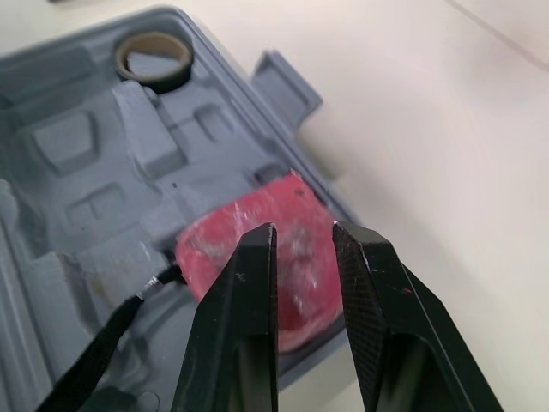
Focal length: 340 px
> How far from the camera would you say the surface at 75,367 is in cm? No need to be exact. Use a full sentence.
The surface at 75,367 lies at roughly 10 cm from the camera.
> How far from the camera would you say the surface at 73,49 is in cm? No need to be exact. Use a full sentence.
The surface at 73,49 lies at roughly 18 cm from the camera.
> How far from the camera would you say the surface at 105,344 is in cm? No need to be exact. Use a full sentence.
The surface at 105,344 lies at roughly 11 cm from the camera.
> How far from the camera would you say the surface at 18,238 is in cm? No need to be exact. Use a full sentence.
The surface at 18,238 lies at roughly 13 cm from the camera.
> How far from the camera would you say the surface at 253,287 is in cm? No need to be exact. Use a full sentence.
The surface at 253,287 lies at roughly 7 cm from the camera.
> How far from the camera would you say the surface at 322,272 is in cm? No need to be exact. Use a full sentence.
The surface at 322,272 lies at roughly 11 cm from the camera.
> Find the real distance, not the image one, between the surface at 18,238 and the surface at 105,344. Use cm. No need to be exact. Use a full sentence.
The actual distance between the surface at 18,238 and the surface at 105,344 is close to 6 cm.
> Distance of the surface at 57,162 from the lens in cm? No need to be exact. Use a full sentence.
From where the picture was taken, the surface at 57,162 is about 16 cm away.
